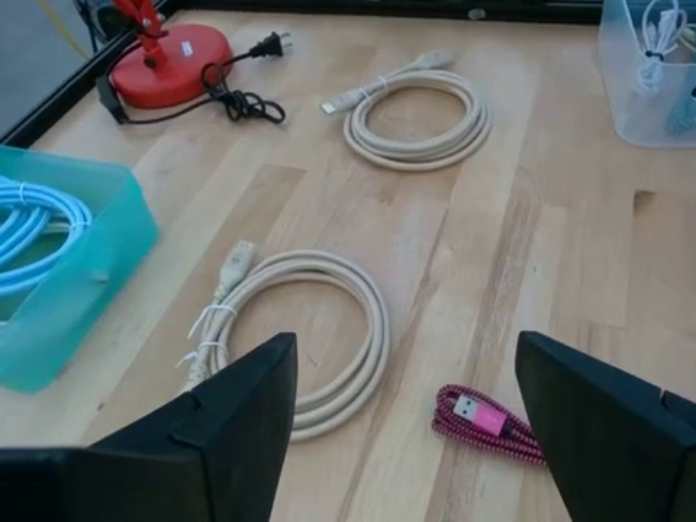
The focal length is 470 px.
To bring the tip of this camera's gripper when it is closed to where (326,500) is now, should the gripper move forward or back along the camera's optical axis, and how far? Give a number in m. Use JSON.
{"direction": "forward", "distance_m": 0.165}

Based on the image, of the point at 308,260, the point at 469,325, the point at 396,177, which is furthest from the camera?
the point at 396,177

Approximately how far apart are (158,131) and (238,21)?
0.790ft

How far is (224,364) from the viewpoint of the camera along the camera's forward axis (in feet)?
1.067

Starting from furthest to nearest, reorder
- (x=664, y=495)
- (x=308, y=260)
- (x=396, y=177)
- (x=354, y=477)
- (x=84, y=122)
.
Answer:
(x=84, y=122), (x=396, y=177), (x=308, y=260), (x=354, y=477), (x=664, y=495)

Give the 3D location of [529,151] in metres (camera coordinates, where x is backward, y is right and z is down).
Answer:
(-0.419, 0.164, -0.099)

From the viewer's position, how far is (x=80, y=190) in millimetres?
425

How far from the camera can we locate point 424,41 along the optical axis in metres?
0.557

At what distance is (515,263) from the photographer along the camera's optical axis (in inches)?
13.77

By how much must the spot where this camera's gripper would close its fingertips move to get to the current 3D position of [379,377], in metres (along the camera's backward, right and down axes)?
(-0.199, 0.008, 0.056)

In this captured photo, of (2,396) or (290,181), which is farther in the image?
(290,181)

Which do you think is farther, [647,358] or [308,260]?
[308,260]

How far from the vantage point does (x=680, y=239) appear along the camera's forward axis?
338mm

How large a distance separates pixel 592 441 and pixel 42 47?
3.513 metres

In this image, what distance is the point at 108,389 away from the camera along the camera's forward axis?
344mm

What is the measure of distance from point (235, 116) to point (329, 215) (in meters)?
0.193

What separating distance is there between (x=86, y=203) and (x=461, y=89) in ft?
1.219

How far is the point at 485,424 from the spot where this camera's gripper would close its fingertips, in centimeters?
18.9

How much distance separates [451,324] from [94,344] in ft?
0.904

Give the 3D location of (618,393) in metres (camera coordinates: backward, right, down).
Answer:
(-0.072, 0.043, 0.021)

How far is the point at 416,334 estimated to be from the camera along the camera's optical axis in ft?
1.079

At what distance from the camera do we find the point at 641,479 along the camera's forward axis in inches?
2.55

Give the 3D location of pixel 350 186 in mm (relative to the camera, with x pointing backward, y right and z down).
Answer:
(-429, 2, -68)

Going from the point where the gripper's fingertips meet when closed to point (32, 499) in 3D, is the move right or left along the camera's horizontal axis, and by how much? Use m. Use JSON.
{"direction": "left", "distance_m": 0.038}

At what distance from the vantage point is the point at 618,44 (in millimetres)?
427

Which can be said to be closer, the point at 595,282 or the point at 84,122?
the point at 595,282

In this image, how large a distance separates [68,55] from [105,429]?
118.61 inches
